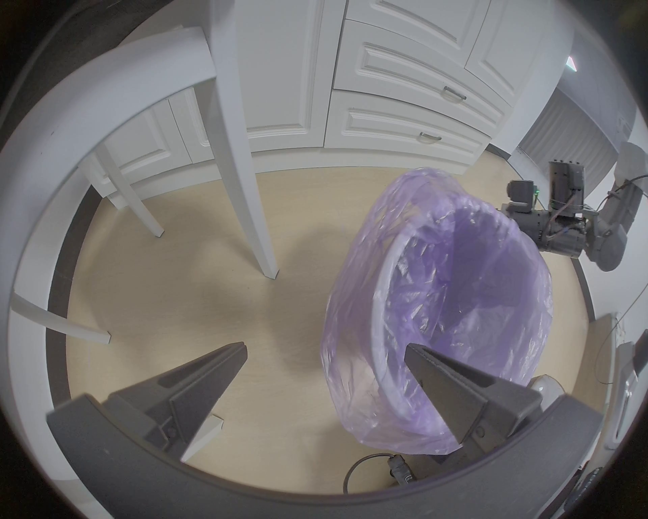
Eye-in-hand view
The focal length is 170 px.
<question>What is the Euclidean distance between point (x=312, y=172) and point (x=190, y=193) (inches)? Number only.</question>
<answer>16.1</answer>
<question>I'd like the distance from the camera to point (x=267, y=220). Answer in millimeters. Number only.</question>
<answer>442</answer>
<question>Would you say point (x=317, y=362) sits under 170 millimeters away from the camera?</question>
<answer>No</answer>
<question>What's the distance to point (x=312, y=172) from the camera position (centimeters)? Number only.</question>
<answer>55.2</answer>
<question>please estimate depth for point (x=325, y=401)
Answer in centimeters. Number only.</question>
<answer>27.2</answer>
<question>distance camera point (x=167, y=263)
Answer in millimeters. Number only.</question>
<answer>353</answer>
